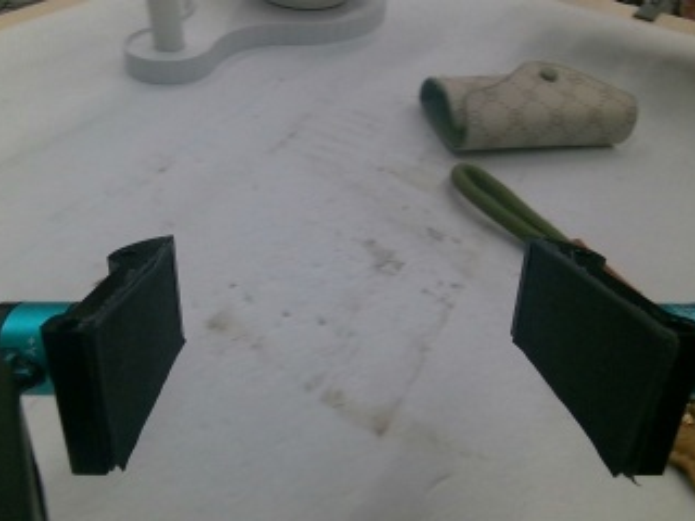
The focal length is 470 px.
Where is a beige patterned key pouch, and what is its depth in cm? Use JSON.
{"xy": [541, 107], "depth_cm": 25.6}
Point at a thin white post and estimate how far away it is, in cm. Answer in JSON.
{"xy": [163, 37], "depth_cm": 29.5}
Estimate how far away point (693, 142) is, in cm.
29.5
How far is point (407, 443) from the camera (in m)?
0.152
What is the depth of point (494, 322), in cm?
18.7
